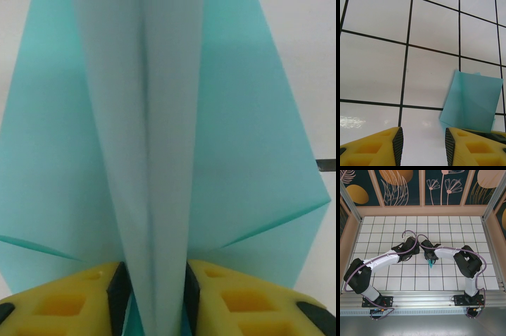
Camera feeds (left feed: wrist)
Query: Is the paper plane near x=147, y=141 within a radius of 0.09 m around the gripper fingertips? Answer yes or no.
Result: yes
